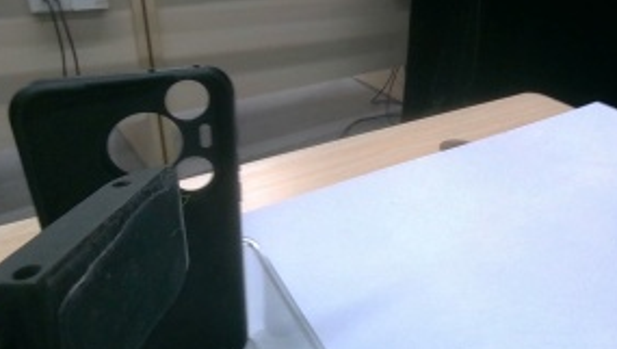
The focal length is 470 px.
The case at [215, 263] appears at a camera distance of 23.9 centimeters.
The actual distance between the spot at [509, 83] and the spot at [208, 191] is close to 139.4 centimeters.
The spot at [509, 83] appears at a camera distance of 140.2 centimeters.
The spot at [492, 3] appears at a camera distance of 136.6 centimeters.
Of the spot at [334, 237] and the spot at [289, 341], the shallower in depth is the spot at [289, 341].
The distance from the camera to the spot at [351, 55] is 182.9 centimeters.
